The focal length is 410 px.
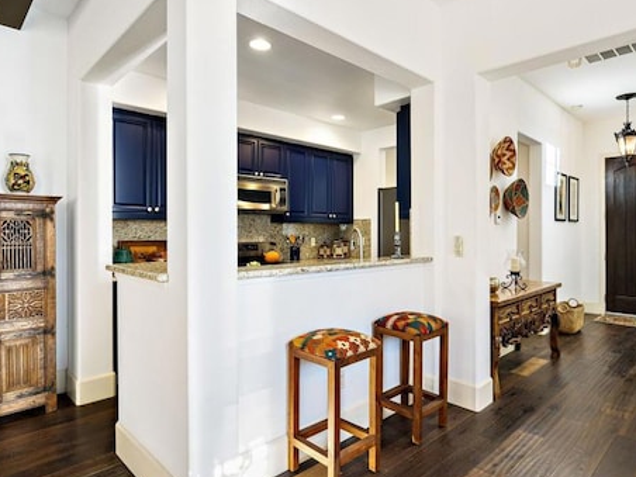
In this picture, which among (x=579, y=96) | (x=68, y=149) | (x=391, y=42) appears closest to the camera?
(x=391, y=42)

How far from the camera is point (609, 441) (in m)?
2.32

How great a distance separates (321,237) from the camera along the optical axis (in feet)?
20.3

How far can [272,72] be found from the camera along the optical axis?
3.86m

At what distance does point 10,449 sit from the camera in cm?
245

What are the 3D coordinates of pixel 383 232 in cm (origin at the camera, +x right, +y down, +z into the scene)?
(96, -9, 592)

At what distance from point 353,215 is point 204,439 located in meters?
4.76

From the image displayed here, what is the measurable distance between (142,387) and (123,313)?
0.44m

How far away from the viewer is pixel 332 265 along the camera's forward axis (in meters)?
2.34

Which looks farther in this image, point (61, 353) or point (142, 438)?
point (61, 353)

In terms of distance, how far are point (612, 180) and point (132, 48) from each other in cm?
630

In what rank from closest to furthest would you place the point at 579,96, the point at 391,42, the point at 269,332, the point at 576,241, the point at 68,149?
the point at 269,332 → the point at 391,42 → the point at 68,149 → the point at 579,96 → the point at 576,241

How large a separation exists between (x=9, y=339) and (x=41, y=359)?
9.2 inches

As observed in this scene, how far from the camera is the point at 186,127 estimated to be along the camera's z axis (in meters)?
1.69

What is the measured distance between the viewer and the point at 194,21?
1683mm

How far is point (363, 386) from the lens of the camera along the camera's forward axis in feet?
8.45

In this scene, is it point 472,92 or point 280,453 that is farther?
point 472,92

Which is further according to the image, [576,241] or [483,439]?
[576,241]

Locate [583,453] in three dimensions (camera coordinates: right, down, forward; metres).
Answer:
(1.46, 1.18, 2.21)

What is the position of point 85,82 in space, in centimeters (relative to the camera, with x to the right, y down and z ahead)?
(-166, -112, 306)

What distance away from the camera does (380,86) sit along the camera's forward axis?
3573mm

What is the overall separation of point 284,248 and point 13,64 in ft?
11.3

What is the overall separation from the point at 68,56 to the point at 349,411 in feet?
10.8
